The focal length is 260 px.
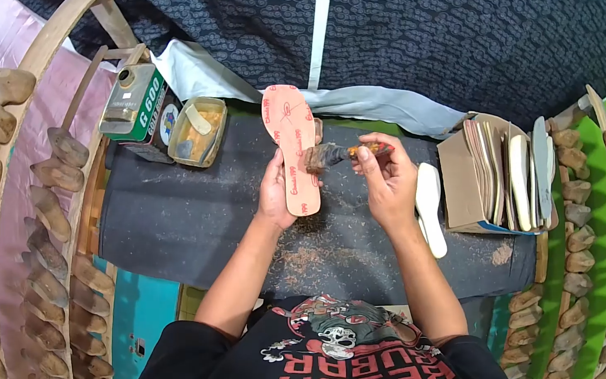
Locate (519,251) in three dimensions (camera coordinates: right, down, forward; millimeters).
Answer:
(760, 208, 633)

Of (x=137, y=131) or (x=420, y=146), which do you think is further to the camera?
(x=420, y=146)

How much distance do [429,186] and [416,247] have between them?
37.7cm

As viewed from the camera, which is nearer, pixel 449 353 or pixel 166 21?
pixel 449 353

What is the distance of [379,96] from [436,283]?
26.86 inches

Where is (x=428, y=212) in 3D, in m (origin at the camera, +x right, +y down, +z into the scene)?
(0.337, 0.060, 0.627)

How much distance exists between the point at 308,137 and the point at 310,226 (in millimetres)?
253

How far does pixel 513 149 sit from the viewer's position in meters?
0.464

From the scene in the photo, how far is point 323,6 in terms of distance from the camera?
1.490ft

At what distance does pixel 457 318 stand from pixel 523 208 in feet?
1.266

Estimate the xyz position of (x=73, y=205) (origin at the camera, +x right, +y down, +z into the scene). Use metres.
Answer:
(-0.536, 0.031, 0.417)

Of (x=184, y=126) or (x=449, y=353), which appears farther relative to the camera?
(x=184, y=126)

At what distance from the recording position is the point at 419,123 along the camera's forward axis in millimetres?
924

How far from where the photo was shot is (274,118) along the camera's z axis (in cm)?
44.0

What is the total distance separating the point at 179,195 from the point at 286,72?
45.7 cm

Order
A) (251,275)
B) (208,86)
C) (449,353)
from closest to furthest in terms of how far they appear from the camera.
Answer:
1. (449,353)
2. (251,275)
3. (208,86)

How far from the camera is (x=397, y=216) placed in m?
0.326

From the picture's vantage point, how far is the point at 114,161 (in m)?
0.615

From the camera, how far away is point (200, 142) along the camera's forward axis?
0.645m

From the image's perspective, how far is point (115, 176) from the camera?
2.004 ft

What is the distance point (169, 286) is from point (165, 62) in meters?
0.775

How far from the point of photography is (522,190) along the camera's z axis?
18.55 inches

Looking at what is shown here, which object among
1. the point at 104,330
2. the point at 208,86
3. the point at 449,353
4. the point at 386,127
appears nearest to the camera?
the point at 449,353
